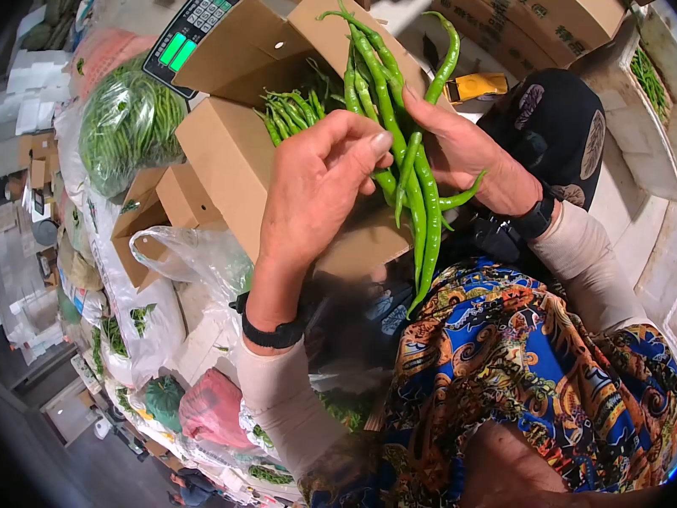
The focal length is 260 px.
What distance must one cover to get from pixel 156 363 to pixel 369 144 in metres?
1.216

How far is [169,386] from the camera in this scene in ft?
4.366

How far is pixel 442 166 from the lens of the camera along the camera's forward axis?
0.224 m

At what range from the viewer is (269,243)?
17.3cm

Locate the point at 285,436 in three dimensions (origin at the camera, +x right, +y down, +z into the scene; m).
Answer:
(-0.059, 0.197, 0.225)

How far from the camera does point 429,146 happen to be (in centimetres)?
22.4

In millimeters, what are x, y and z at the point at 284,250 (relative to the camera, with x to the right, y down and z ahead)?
(-36, -2, 171)

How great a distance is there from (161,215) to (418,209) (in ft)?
2.389

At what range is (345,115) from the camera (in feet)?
0.551

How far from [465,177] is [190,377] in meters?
1.777

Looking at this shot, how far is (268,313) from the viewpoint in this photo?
19.8cm

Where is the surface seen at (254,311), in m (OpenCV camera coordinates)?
(-0.068, 0.047, 0.200)

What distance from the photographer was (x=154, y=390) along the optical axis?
1.309 m

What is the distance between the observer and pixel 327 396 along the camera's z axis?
2.684 ft

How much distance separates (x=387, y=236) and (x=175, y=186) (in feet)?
1.807

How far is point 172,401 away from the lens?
1.294 meters

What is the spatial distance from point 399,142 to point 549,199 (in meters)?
0.174
